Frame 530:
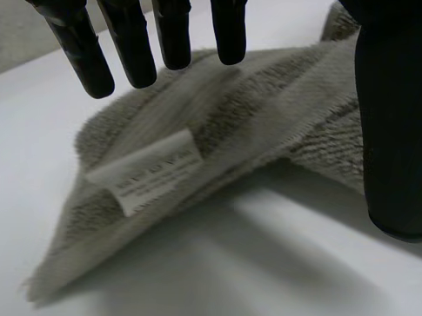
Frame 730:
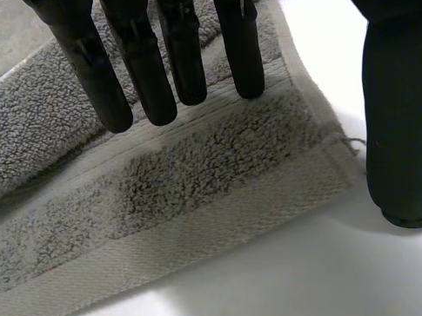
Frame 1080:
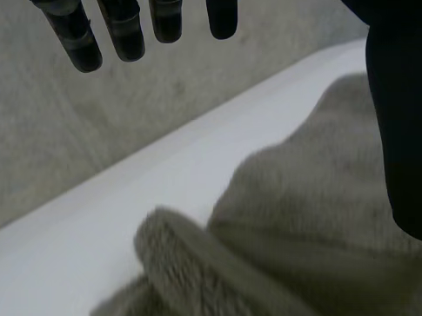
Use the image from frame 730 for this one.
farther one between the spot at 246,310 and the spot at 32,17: the spot at 32,17
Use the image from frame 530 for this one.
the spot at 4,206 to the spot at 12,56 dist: 15.4 inches
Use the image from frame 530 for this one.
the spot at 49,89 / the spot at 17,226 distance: 10.2 inches
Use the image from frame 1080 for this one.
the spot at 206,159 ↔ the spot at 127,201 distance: 4.8 inches
